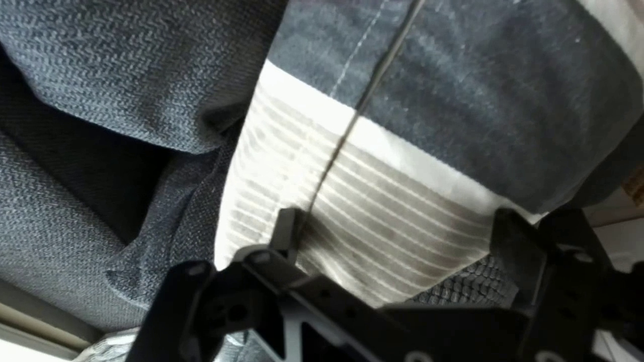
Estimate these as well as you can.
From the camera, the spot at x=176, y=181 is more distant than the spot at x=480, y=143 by 12.9 cm.
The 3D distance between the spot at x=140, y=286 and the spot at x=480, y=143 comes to 23.6 cm.
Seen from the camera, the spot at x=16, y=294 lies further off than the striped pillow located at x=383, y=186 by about 20.3 cm.
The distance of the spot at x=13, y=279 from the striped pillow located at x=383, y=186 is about 37.2 cm.
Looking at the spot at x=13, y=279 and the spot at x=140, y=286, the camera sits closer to the spot at x=140, y=286.
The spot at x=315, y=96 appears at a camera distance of 15.5 cm.
